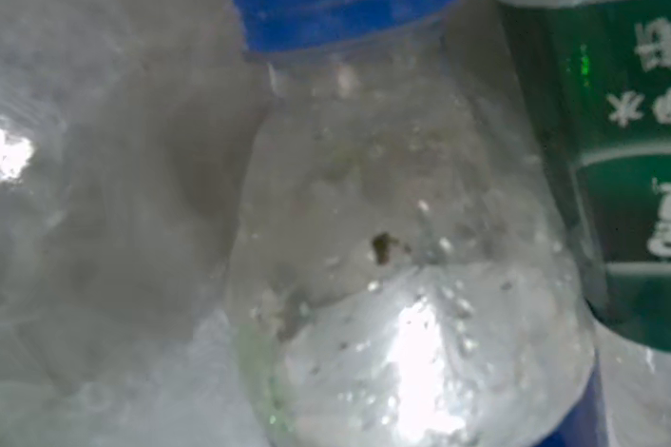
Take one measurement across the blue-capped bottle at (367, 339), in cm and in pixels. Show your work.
Actual span ≈ 5.0 cm
Endpoints: (243, 374), (574, 282)
Apparent span = √((574 − 243)² + (374 − 282)²) = 344 px
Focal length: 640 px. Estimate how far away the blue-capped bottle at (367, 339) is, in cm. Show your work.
Depth = focal length × actual span / apparent span = 640 × 5.0 / 344 = 9.3 cm
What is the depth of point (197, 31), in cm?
11.1
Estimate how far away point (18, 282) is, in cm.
11.4
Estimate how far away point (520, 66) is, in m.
0.103
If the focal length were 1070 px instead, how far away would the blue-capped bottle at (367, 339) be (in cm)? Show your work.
Depth = focal length × actual span / apparent span = 1070 × 5.0 / 344 = 15.6 cm
